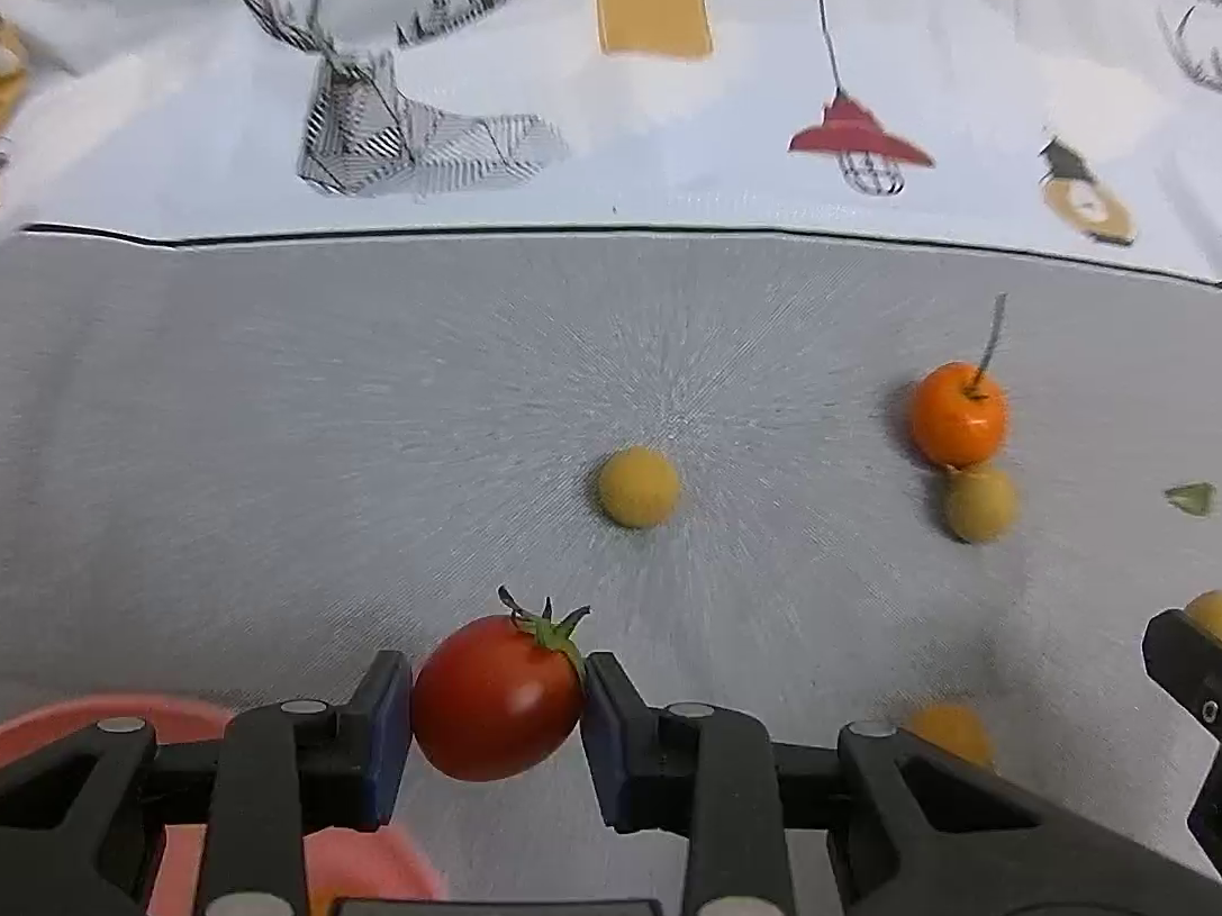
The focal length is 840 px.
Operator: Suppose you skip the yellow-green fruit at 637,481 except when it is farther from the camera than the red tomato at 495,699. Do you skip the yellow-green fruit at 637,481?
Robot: no
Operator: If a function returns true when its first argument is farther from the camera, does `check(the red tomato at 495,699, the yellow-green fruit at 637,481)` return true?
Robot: no
